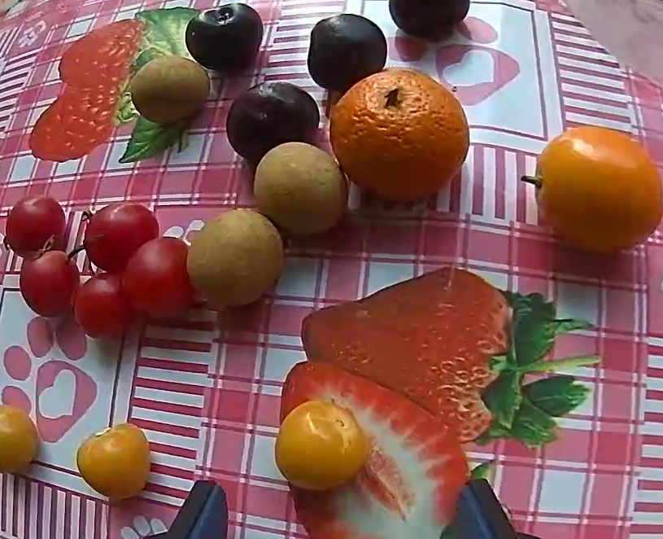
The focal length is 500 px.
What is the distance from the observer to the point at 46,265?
0.14m

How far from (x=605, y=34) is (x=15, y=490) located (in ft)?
0.84

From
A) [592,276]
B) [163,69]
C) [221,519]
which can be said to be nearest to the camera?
[221,519]

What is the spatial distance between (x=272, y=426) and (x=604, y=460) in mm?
93

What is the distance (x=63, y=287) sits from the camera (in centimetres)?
14.5

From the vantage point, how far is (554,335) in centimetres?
12.7

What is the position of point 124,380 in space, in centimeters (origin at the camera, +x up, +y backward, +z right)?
(-3.3, -14.5, -6.5)

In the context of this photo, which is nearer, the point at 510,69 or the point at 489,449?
the point at 489,449

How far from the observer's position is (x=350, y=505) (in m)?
0.12

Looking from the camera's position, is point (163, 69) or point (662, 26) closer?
point (662, 26)

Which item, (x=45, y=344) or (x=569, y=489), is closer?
(x=569, y=489)

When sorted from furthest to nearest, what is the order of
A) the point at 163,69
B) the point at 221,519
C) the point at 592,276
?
1. the point at 163,69
2. the point at 592,276
3. the point at 221,519

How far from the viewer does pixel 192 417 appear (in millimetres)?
138

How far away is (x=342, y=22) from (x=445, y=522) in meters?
0.15

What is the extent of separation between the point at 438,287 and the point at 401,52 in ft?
0.28

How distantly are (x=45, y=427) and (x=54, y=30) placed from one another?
0.19 metres

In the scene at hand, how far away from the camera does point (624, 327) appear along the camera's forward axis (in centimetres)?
12.4

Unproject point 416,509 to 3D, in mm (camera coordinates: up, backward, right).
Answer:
(-62, -118, 22)

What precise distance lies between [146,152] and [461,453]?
144 millimetres

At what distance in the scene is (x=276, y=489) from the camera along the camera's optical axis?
127 millimetres

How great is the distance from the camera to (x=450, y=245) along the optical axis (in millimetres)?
139

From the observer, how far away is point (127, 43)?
0.631ft

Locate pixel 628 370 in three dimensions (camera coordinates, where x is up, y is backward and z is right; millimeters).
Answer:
(-25, -120, 83)
